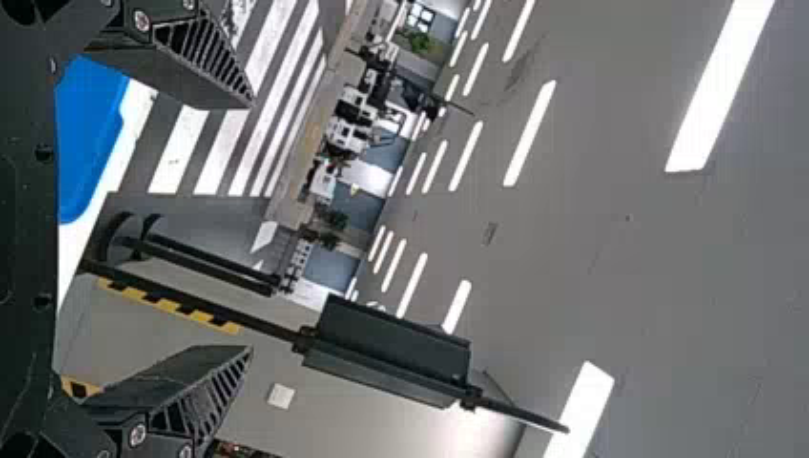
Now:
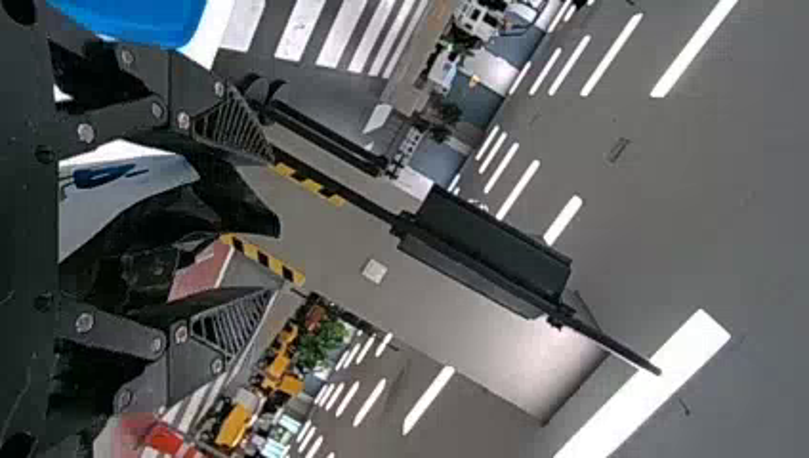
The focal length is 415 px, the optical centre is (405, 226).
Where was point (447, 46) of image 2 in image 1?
[324, 161]
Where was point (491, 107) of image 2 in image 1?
[375, 210]
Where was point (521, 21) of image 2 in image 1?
[387, 133]
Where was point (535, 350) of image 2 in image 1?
[459, 440]
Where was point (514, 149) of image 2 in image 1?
[402, 246]
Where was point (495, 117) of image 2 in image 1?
[379, 218]
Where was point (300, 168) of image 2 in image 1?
[186, 301]
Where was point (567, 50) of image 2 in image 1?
[431, 154]
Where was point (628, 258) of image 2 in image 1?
[520, 328]
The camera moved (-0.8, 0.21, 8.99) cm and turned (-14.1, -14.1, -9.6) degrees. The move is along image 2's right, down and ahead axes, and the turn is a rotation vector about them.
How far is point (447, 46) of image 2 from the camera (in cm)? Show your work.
Match in image 1: (324, 161)
Lens distortion: small
Corrected for the turn = (324, 161) rotated by (14.1, 14.1, 9.6) degrees = (447, 47)
Disparity in y = 47 - 46 = 1 px, too small to triangulate
Estimated depth ≈ 817.4 cm
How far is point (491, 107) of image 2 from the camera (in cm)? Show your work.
Match in image 1: (375, 210)
Lens distortion: small
Corrected for the turn = (375, 210) rotated by (14.1, 14.1, 9.6) degrees = (491, 107)
Disparity in x = 491 - 491 = 0 px, too small to triangulate
Estimated depth ≈ 1122.3 cm
